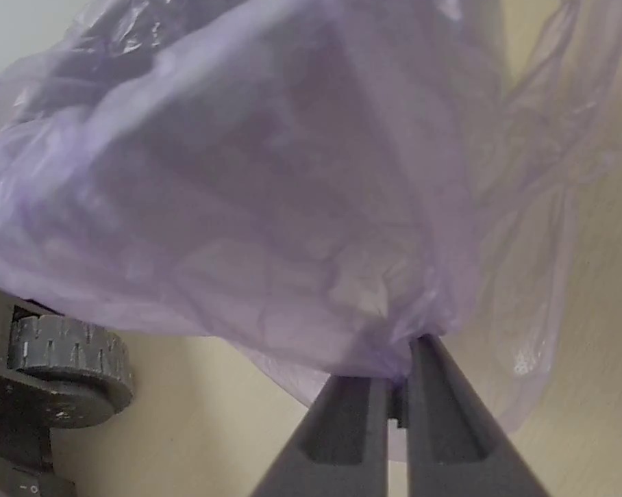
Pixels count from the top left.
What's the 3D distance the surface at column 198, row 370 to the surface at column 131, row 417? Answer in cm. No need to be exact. 11
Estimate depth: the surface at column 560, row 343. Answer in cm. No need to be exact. 19
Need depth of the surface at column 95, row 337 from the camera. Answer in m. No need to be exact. 0.34
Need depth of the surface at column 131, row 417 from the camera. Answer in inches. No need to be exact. 14
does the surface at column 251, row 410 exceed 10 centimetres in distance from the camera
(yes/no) Yes.
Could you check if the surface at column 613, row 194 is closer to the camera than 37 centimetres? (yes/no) Yes.
